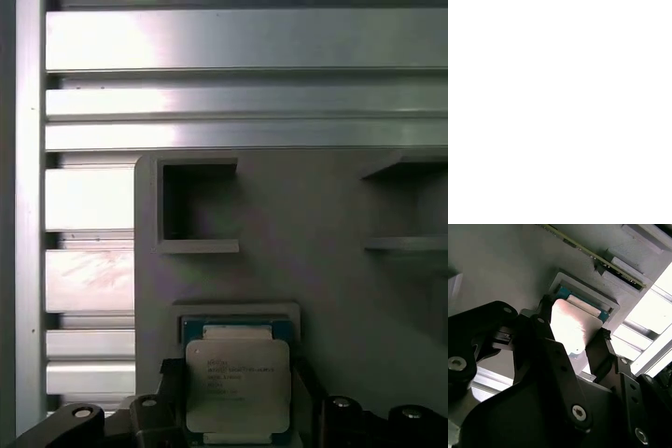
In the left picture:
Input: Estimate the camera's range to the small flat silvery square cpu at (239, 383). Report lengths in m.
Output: 0.148 m
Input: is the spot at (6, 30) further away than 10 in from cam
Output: No
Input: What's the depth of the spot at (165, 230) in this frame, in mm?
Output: 142 mm
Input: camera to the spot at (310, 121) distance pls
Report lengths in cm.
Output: 18.5 cm
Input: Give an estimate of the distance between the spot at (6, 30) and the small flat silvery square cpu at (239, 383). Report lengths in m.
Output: 0.202 m
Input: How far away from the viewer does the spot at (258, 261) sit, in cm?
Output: 17.6 cm
